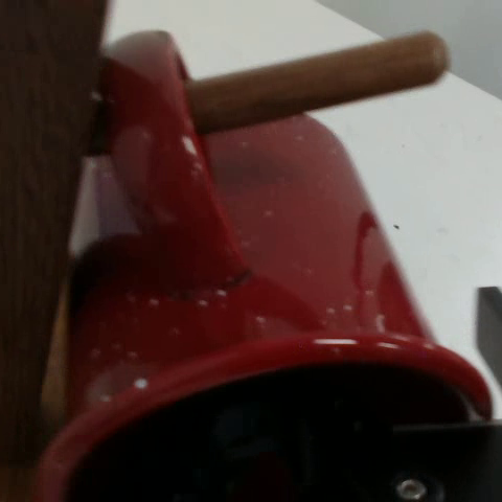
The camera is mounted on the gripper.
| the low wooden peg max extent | 5 cm. |
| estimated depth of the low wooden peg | 11 cm. |
